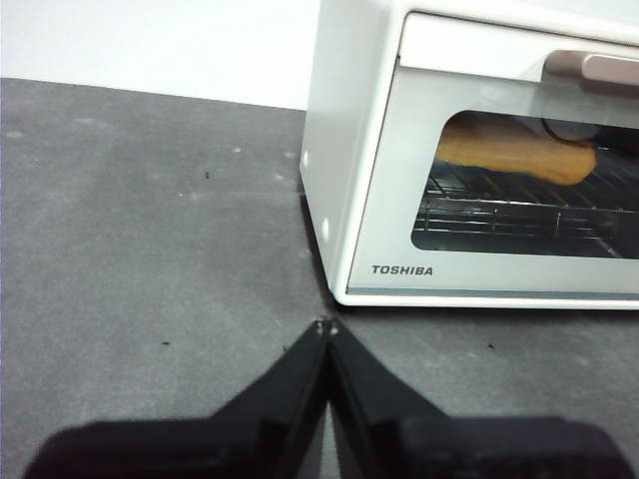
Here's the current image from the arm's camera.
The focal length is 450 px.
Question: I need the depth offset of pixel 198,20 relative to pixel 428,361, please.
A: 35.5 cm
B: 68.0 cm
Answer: A

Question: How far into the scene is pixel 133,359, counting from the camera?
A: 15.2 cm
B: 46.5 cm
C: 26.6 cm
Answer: C

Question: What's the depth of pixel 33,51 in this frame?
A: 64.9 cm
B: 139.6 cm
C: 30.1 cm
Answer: A

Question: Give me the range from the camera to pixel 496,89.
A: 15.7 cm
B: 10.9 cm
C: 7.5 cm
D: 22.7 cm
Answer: D

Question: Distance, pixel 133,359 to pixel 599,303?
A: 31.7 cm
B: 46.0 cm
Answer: A

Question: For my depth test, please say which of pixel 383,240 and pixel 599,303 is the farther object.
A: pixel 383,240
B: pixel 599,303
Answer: B

